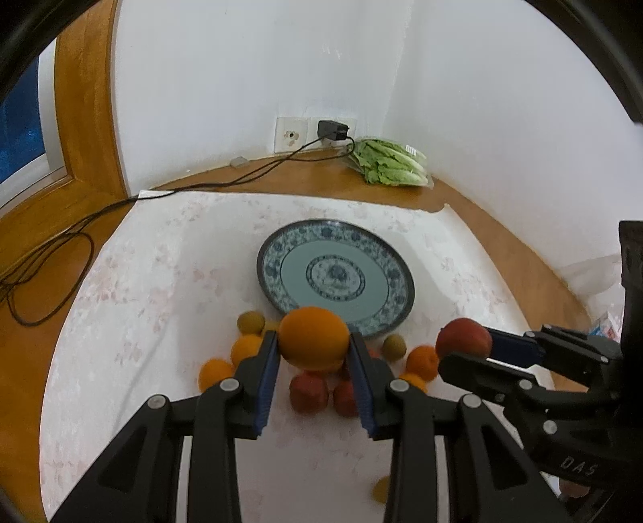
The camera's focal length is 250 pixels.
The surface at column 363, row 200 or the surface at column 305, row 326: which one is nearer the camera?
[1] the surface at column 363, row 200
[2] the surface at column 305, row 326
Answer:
2
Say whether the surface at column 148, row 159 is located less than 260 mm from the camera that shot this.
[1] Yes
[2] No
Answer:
2
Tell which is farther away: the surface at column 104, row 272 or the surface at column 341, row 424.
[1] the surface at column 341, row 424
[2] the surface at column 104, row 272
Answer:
2
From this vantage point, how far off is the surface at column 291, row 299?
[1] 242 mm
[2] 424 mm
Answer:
1
